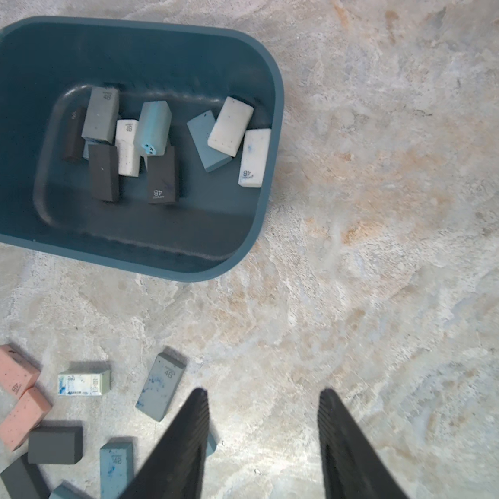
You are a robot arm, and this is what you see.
[request] In a Cartesian frame with y pointing up over the image, would subtracting the y of the teal eraser at pixel (213, 159) from the y of the black eraser at pixel (55, 443) give a negative or positive number?
1) positive
2) negative
[reply] 2
[request] Working up from the photo's lower edge, would the black eraser at pixel (55, 443) be met later than the white eraser at pixel (236, 112)?
1) no
2) yes
[reply] 1
[request] Would a hand coming straight in from the left edge of the frame pass the black eraser at pixel (55, 443)'s horizontal position before reaching the white eraser at pixel (236, 112)'s?
1) no
2) yes
[reply] 2
[request] If the white eraser at pixel (236, 112) stays put and the black eraser at pixel (55, 443) is nudged so they touch, which way is the black eraser at pixel (55, 443) nudged, right or left, as the camera sees it?
1) right
2) left
[reply] 1
